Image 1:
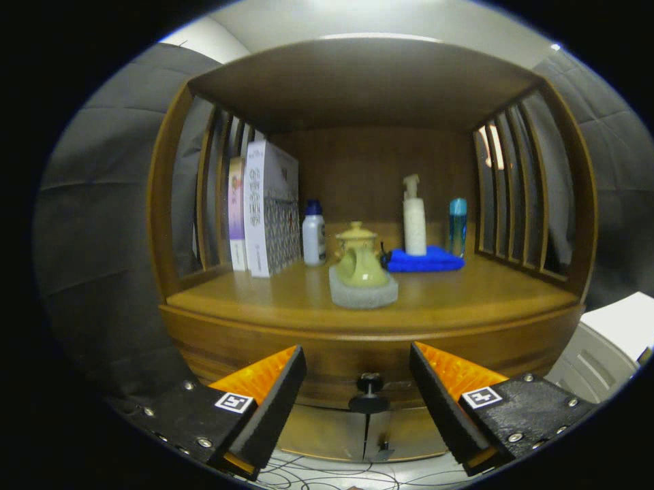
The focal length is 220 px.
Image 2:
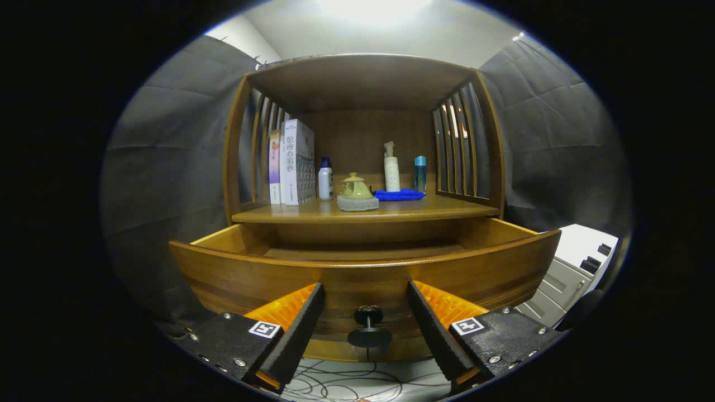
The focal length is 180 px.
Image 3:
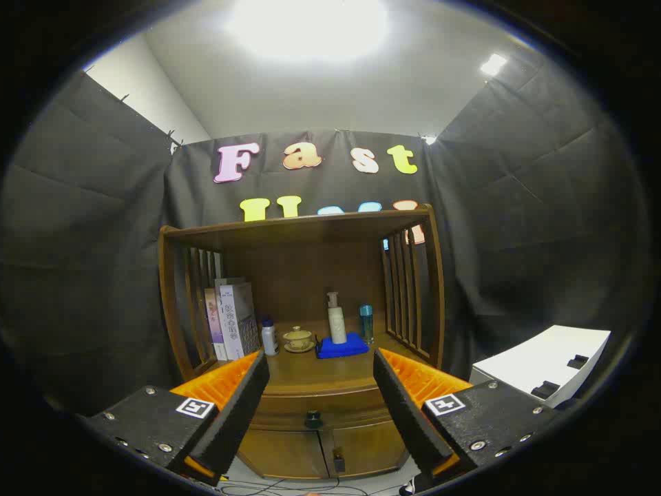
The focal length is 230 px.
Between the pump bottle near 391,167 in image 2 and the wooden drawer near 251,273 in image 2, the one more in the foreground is the wooden drawer.
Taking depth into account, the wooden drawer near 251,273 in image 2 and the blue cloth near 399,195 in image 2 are 39.5 centimeters apart.
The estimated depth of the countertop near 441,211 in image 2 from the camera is 29.7 centimeters.
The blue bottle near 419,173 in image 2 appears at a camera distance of 51.7 centimeters.
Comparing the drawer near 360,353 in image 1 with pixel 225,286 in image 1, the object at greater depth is pixel 225,286 in image 1.
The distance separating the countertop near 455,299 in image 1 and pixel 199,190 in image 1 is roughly 39.5 centimeters.
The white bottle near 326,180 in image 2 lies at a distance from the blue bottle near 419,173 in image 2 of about 27.2 centimeters.
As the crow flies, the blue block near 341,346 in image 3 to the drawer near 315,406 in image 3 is 23.4 centimeters.
